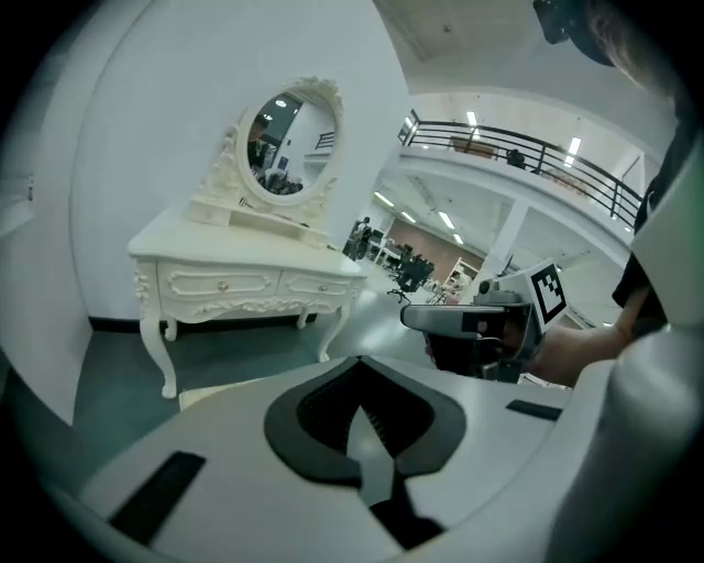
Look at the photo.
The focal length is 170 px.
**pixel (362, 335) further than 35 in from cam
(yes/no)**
yes

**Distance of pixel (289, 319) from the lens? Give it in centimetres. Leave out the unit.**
125.3

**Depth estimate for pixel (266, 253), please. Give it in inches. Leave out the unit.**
21.9

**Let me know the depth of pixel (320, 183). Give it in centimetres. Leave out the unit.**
84.5

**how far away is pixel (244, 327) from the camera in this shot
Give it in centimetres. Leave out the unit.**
102.0

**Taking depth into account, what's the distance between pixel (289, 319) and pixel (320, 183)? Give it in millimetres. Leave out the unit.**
1007

